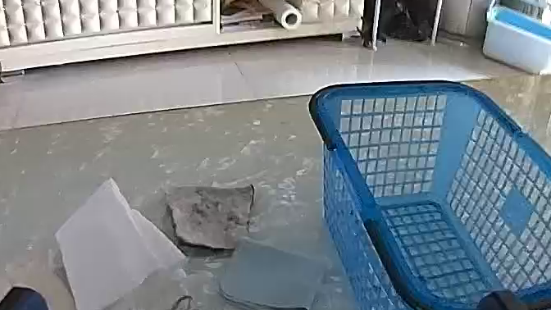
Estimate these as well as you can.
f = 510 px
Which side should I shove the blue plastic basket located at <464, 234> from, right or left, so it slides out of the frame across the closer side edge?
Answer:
Left.
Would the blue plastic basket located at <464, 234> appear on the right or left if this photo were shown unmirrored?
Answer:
Right.
